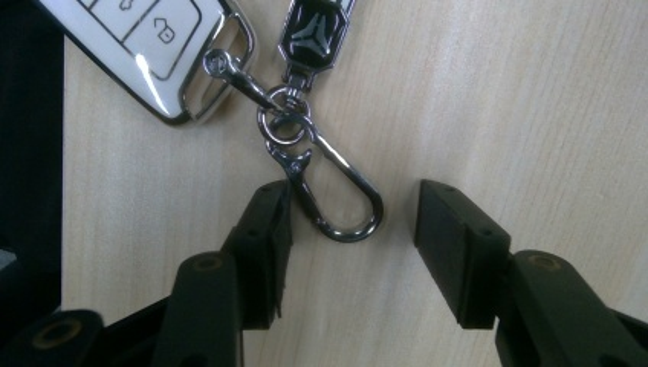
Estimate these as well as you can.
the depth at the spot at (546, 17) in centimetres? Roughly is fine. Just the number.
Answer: 9
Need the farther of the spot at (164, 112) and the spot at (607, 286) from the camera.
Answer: spot at (607, 286)
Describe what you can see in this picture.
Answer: Two dark gripper fingers are open over a light wood-grain surface, near a shiny metal clip joined to a white key fob and a black tag with a silver emblem.
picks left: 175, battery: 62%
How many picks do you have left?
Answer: 175 picks
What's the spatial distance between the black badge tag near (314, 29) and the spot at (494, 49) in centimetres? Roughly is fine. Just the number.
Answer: 5
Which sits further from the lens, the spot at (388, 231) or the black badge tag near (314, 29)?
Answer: spot at (388, 231)
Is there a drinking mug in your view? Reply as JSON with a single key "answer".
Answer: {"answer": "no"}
